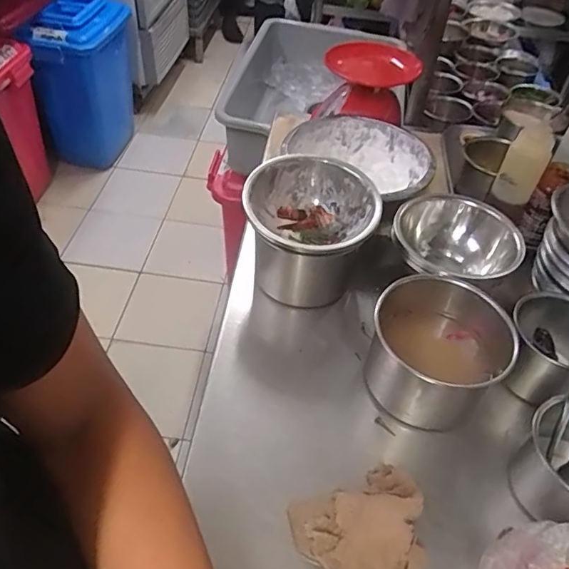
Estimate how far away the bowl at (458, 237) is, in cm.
74.4
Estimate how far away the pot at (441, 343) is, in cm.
61.1
